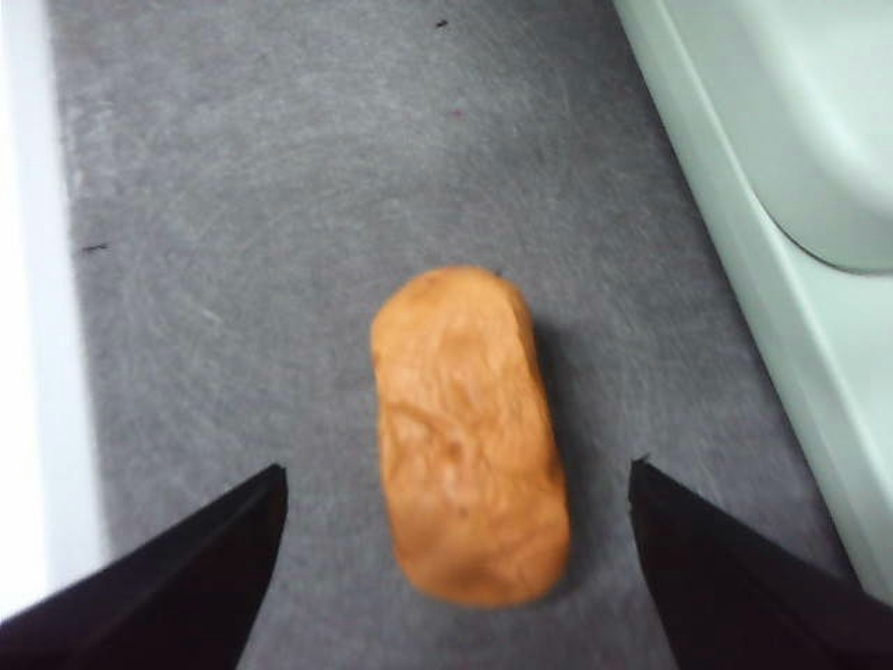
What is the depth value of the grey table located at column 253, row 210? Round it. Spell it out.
Twenty-three centimetres
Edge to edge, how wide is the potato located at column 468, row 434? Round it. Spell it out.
Five centimetres
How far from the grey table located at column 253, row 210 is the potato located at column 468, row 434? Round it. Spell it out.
Thirteen centimetres
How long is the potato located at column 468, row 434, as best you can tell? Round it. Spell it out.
Ten centimetres
